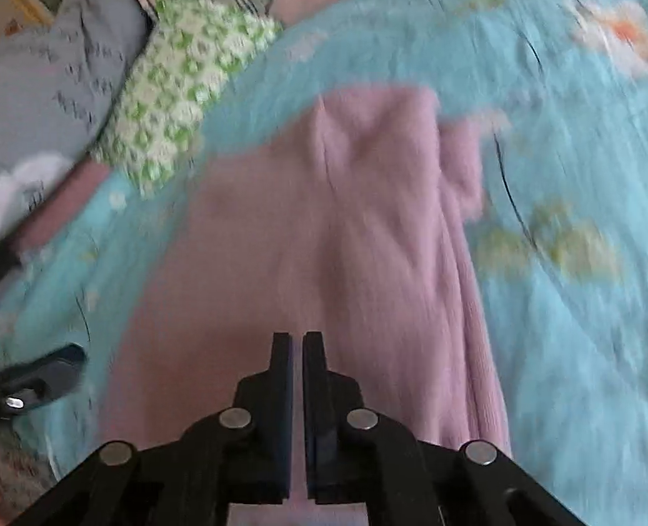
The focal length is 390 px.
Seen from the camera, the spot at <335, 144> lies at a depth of 23.9 cm.
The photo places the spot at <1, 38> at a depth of 106.5 cm.
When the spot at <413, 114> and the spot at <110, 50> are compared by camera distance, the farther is the spot at <110, 50>.
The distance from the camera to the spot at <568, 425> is 12.4 cm.
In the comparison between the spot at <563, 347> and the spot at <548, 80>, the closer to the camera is the spot at <563, 347>.
